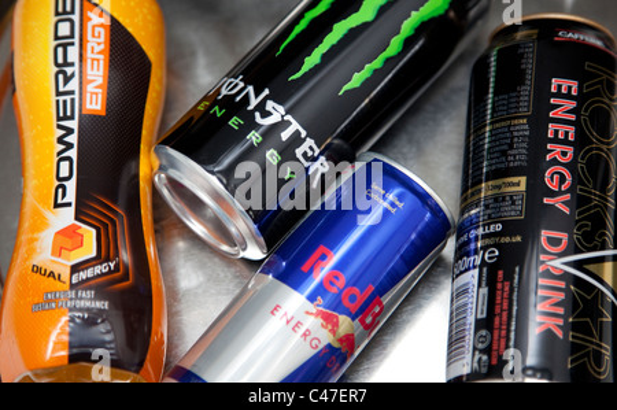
How far away does the red bull can @ (327, 283) sit from the point where this was shot? Reply in plain English.
The z-distance from the camera to the red bull can @ (327, 283) is 47.0 cm.
How far is the can top @ (413, 178) from me, looking through this camera? Reply in plain English.
The depth at the can top @ (413, 178) is 48.7 cm.
With the surface at (353, 294) as zero, what's the depth of the surface at (394, 148)? Reply in plain English.
Along the viewing axis, the surface at (394, 148) lies beyond the surface at (353, 294) by 8.8 cm.
I'd like the distance from the camera to the aluminium can rim @ (211, 202). Reply in plain English.
The camera is separated from the aluminium can rim @ (211, 202) by 49.3 cm.
Is the surface at (232, 167) nearer than 28 cm to the camera or not?
No.
